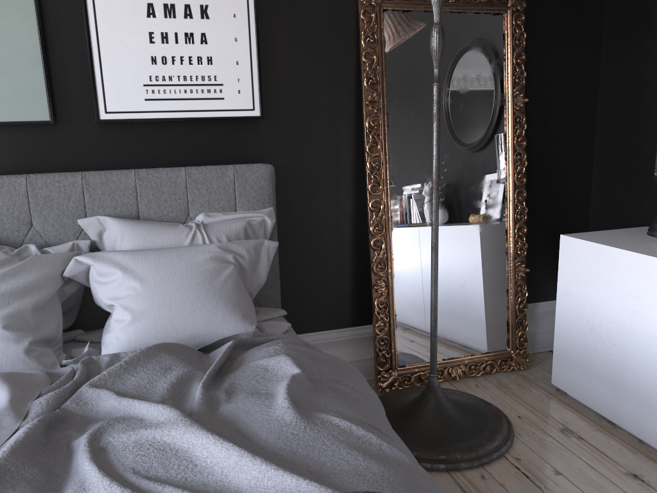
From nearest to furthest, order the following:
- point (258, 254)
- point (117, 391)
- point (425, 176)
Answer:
1. point (117, 391)
2. point (258, 254)
3. point (425, 176)

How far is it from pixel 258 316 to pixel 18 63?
1.55 m

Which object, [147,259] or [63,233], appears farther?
[63,233]

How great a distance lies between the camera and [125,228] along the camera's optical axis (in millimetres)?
2530

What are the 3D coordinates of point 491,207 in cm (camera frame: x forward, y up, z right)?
(328, 29, 94)

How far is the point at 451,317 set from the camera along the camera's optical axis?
10.8 feet

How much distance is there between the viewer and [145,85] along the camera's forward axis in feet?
8.82

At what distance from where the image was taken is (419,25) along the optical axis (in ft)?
9.94

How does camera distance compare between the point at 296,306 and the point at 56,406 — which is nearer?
the point at 56,406

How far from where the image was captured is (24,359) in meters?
2.05

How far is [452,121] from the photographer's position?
10.3 feet

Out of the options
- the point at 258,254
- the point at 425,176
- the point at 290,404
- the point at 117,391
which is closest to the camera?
the point at 290,404

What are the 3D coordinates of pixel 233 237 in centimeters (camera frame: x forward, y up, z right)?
(267, 10, -45)

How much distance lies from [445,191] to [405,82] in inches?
25.0

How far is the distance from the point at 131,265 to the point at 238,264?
44 cm

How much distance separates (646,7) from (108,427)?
335 centimetres

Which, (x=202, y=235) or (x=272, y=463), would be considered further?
(x=202, y=235)

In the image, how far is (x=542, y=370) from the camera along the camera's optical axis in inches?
135

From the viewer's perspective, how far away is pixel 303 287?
3.18 meters

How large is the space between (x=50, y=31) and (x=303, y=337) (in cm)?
197

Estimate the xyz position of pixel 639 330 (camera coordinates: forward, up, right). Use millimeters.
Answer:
(2526, -324, 1383)

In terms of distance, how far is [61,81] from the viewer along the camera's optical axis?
2.63 meters

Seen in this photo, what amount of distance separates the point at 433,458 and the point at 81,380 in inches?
59.0
